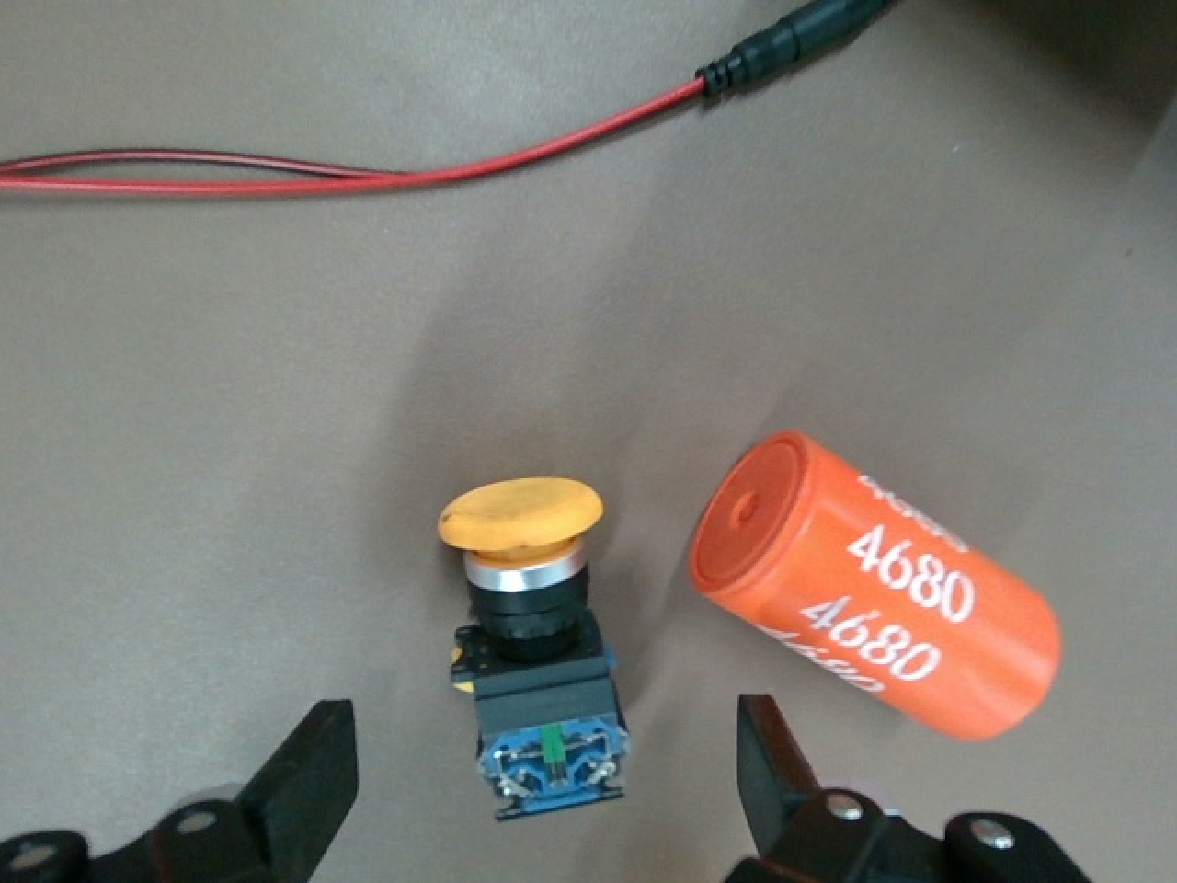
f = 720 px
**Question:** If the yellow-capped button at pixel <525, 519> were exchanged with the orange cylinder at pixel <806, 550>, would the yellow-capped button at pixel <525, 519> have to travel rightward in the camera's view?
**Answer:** yes

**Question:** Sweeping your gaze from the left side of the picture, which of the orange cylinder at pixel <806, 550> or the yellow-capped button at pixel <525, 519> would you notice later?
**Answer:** the orange cylinder

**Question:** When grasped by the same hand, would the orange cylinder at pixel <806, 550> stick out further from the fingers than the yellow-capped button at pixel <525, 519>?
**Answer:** yes

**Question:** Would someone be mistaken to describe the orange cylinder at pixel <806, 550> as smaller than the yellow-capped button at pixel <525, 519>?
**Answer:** yes

